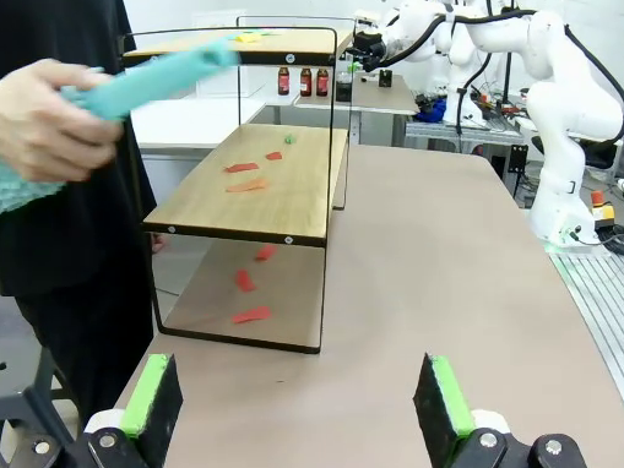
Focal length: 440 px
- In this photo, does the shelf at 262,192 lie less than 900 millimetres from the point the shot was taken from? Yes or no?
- yes
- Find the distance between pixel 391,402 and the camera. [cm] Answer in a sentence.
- The camera sees pixel 391,402 at a depth of 45.7 centimetres.
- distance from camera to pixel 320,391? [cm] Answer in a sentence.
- Seen from the camera, pixel 320,391 lies at a depth of 46.9 centimetres.
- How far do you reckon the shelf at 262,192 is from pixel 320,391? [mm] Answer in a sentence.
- Between the shelf at 262,192 and pixel 320,391, the distance is 242 millimetres.
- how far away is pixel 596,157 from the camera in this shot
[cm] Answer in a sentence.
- Pixel 596,157 lies at roughly 235.0 centimetres from the camera.
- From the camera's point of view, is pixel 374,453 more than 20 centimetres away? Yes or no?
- yes
